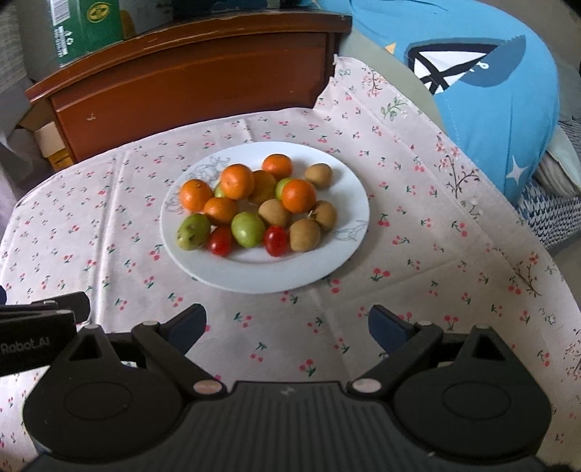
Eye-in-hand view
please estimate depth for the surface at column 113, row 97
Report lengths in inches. The depth is 11.6 in.
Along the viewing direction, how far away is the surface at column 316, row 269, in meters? Approximately 0.215 m.
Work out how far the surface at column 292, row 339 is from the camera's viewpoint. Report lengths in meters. Approximately 0.192 m.
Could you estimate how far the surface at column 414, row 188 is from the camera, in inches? Close to 10.6 in.
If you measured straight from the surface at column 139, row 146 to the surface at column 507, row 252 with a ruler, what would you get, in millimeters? About 485 mm, straight-line.
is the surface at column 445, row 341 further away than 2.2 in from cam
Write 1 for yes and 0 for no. 1
